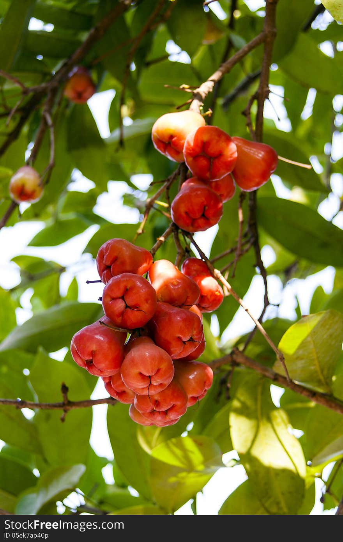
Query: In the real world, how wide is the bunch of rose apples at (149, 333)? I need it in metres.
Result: 0.111 m
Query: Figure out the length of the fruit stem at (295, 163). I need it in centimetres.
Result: 3.7 cm
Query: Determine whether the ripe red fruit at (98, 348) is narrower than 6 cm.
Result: yes
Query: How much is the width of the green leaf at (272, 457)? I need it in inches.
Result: 2.5 in
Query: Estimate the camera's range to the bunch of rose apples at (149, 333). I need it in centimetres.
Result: 73.2 cm
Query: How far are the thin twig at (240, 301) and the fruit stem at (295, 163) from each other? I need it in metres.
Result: 0.220 m
